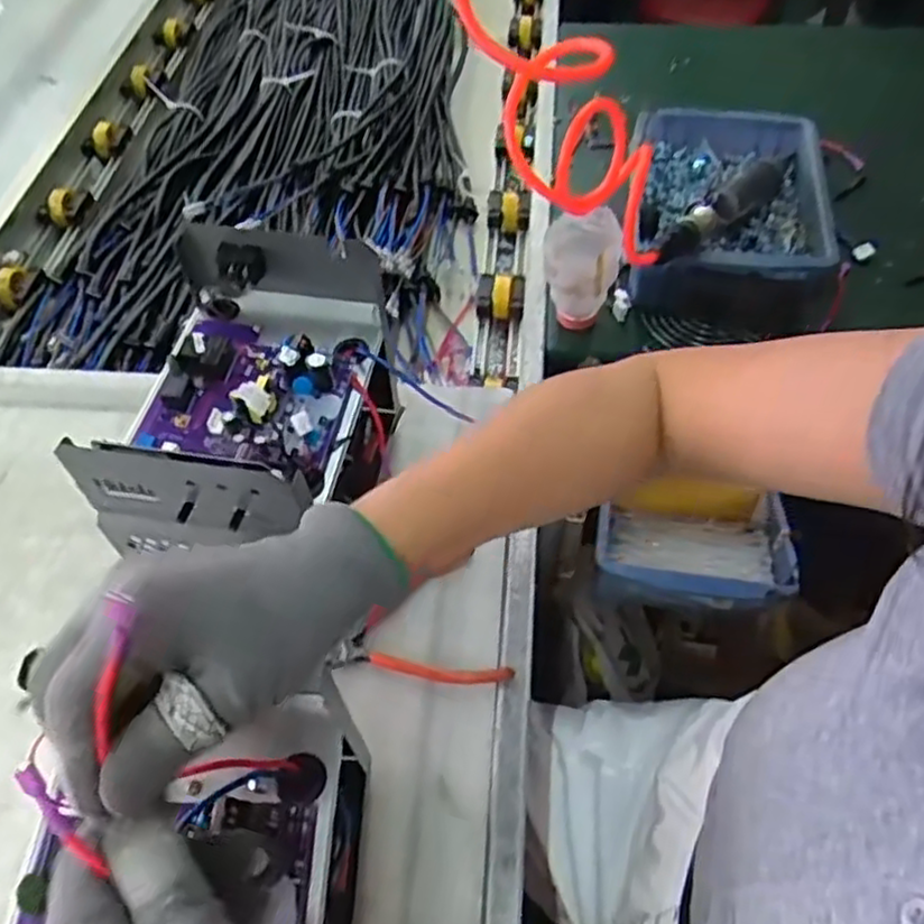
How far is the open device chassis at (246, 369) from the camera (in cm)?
53.3
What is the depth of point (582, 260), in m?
0.680
